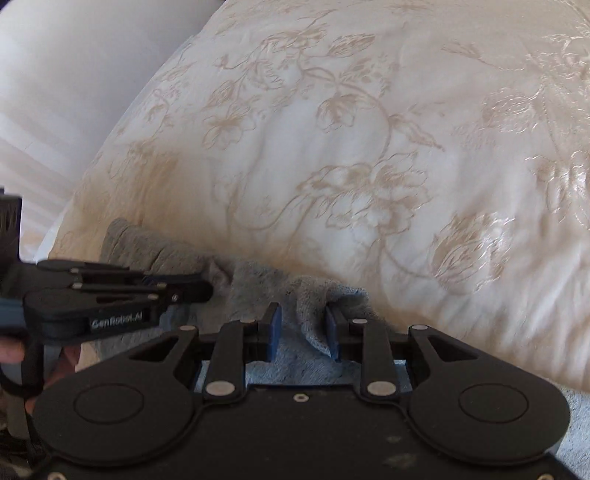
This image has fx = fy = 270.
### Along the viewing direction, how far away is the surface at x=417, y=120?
Close to 19.0 cm.

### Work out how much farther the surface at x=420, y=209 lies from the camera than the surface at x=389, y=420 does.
12.4 cm farther.

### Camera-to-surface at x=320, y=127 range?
It's about 22.3 cm away.

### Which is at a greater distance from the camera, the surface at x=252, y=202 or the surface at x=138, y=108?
The surface at x=138, y=108, it's more distant.

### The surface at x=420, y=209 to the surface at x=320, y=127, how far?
Just about 11.4 cm.

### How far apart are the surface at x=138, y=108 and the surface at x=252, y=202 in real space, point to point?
Straight line: 34.1 cm.

